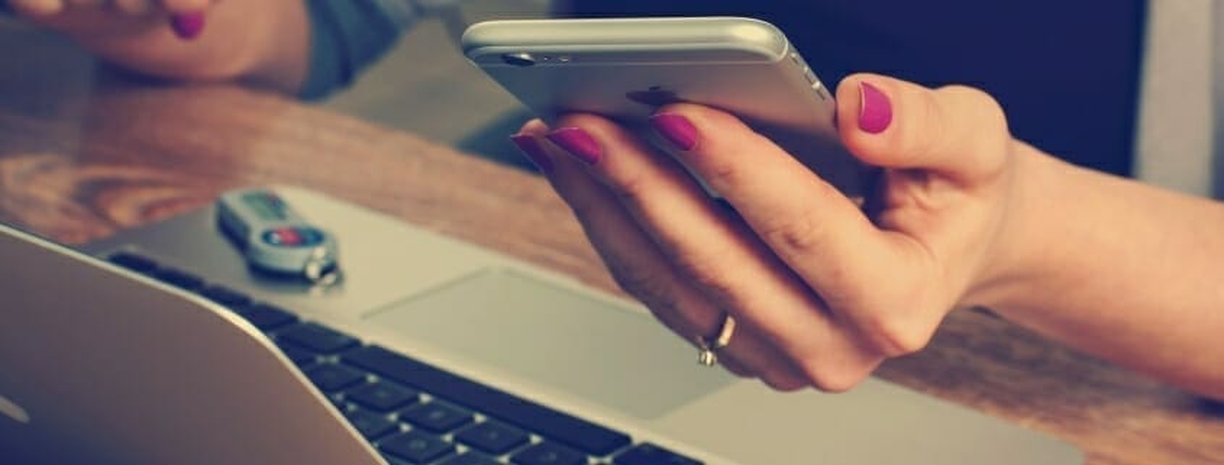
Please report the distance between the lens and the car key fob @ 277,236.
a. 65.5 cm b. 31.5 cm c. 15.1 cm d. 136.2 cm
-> a
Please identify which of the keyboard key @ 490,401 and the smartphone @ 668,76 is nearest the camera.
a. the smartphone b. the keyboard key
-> a
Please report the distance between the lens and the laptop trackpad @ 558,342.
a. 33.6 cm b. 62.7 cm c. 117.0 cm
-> b
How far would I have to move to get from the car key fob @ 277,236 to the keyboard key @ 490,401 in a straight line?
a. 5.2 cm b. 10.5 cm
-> b
